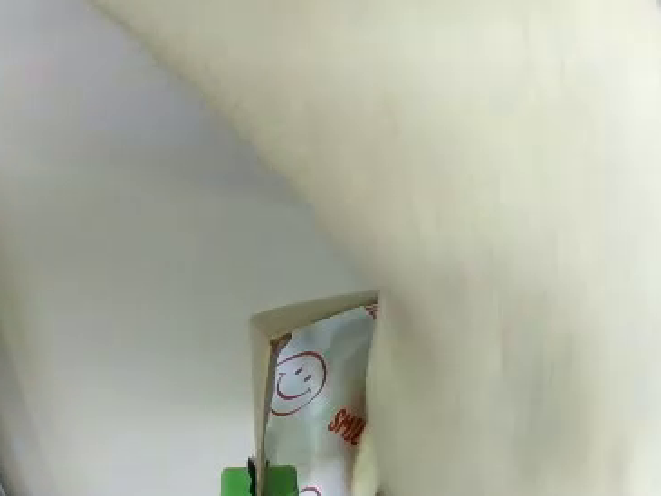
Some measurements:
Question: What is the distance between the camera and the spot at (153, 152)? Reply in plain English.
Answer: The camera is separated from the spot at (153, 152) by 30.0 cm.

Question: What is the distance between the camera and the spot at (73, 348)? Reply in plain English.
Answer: The camera is separated from the spot at (73, 348) by 31.9 cm.

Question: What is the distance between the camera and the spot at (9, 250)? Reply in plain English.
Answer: The camera is separated from the spot at (9, 250) by 30.0 cm.

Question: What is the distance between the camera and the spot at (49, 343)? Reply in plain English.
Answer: The camera is separated from the spot at (49, 343) by 31.6 cm.

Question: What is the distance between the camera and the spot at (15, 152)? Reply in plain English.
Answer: The camera is separated from the spot at (15, 152) by 28.8 cm.

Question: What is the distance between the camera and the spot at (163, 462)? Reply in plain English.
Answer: The camera is separated from the spot at (163, 462) by 34.6 cm.

